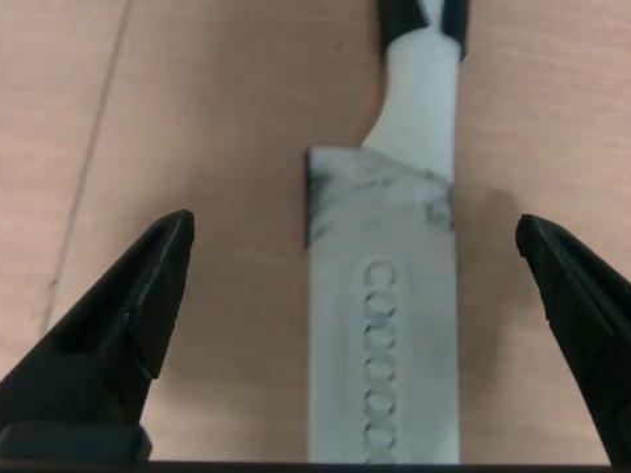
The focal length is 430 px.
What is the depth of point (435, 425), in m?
0.123
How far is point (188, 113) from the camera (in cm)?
14.4
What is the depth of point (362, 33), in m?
0.154
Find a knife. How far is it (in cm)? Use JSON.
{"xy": [383, 271], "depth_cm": 13.0}
